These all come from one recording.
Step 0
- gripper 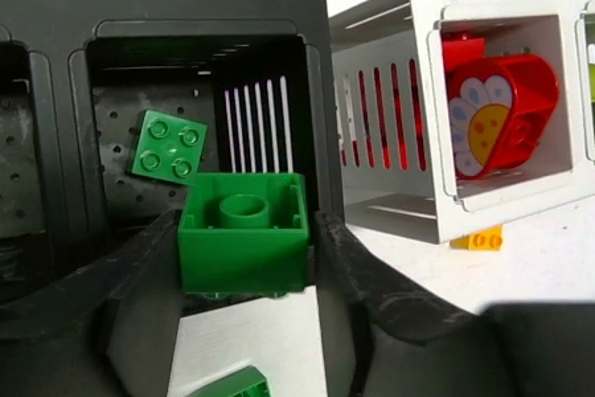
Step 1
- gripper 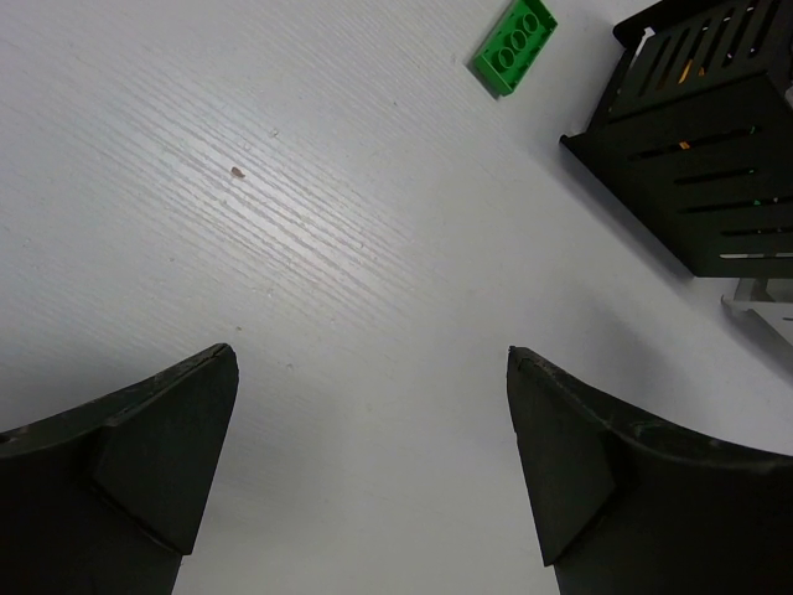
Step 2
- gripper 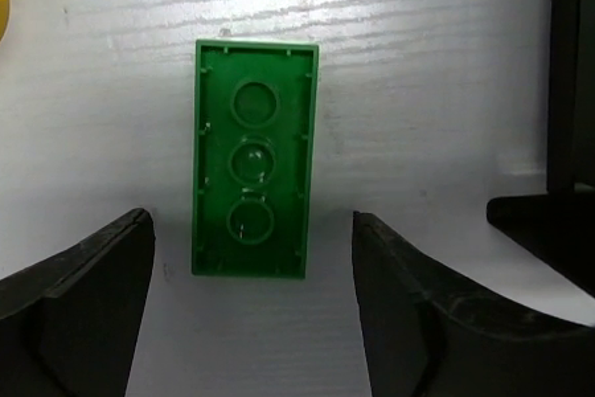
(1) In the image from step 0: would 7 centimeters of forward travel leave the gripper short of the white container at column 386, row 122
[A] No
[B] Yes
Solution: B
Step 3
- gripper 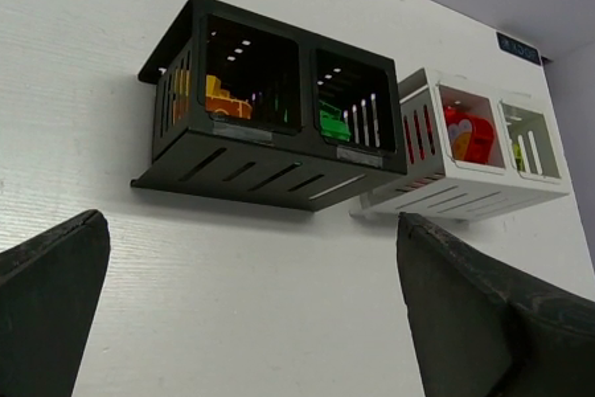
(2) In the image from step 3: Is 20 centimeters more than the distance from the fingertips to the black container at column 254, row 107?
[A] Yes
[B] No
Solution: B
